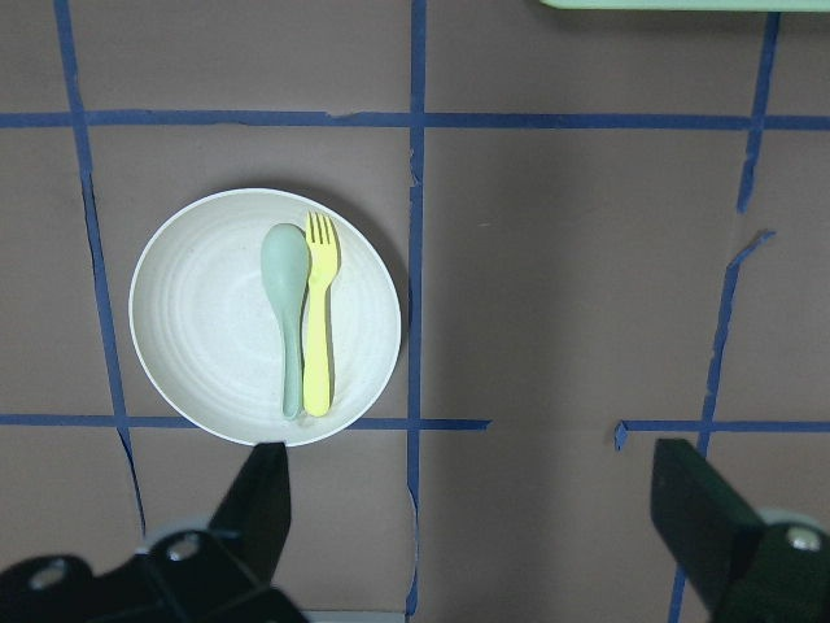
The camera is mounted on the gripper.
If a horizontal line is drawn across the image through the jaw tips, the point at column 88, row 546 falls below it.
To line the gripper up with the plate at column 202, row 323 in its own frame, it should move 19.2 centimetres to the left and 3.8 centimetres down.
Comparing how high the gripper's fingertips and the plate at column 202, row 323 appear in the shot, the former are lower.
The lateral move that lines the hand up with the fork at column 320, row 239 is 9.5 centimetres to the left.
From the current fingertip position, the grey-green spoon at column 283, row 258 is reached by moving 12.2 centimetres to the left, 1.6 centimetres up and 28.9 centimetres forward.
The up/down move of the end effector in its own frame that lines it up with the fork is 3.0 centimetres up.
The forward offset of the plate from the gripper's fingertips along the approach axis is 30.9 centimetres.
